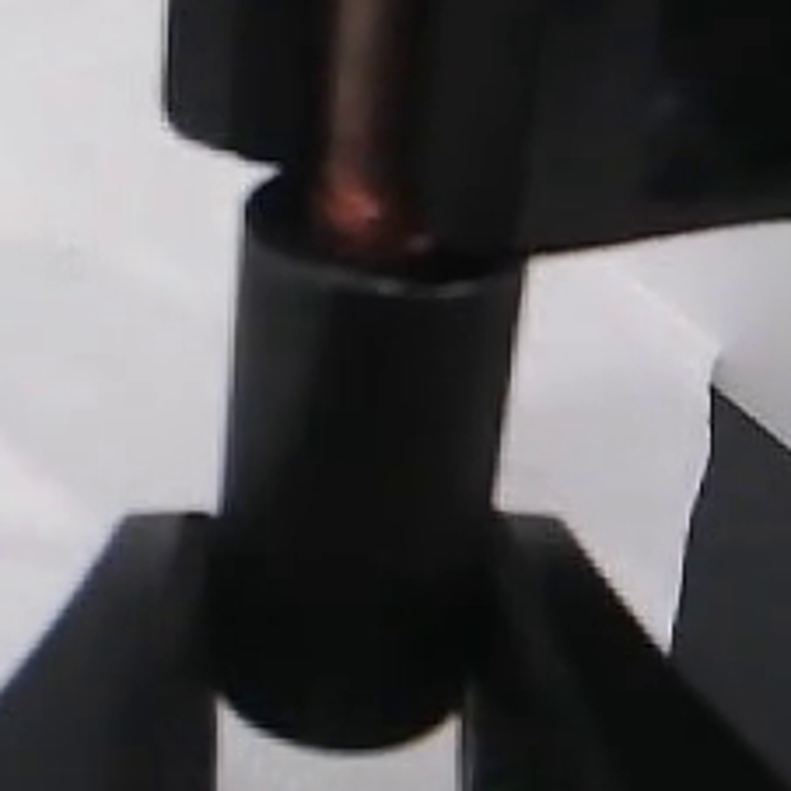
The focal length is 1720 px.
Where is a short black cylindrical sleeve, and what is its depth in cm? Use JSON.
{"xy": [358, 491], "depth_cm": 10.0}
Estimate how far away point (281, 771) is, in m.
0.376
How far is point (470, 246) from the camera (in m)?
0.097
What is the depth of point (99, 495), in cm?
40.9
